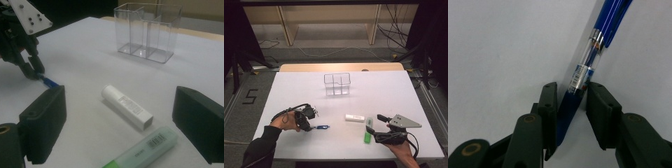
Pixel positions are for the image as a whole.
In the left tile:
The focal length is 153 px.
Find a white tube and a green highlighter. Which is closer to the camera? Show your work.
White tube: pixel (127, 106), depth ≈ 21.5 cm
Green highlighter: pixel (143, 148), depth ≈ 17.0 cm
Depths: 17.0 < 21.5
Closer to the camera: green highlighter
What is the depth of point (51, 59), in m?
0.393
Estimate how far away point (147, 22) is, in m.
0.295
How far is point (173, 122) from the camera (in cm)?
21.1
